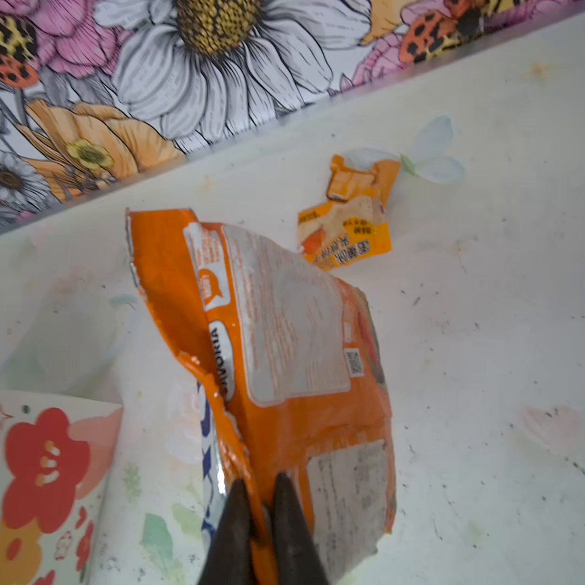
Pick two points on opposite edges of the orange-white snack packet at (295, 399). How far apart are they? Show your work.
Real size ≈ 11.2 cm
Edges: (223, 224), (361, 559)
Size in pixels = √((361 - 223)² + (559 - 224)²) = 362 px
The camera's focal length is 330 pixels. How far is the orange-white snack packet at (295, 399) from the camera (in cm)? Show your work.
Distance = focal length · real size / size in pixels = 330 · 11.2 / 362 = 10.2 cm
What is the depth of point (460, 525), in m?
0.23
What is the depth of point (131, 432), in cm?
36.1
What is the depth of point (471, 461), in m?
0.24
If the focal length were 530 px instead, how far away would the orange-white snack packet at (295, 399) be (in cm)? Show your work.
Distance = focal length · real size / size in pixels = 530 · 11.2 / 362 = 16.4 cm
